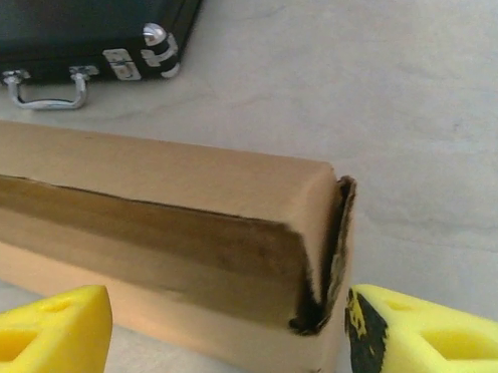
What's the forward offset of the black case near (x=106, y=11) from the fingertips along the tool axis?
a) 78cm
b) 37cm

b

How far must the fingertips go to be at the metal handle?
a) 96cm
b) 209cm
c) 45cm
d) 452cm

c

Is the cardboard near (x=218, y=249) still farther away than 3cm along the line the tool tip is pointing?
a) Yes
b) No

b

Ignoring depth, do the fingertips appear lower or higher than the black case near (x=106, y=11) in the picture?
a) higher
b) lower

b

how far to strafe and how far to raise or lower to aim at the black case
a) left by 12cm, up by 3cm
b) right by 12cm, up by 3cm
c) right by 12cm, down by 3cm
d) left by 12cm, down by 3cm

a

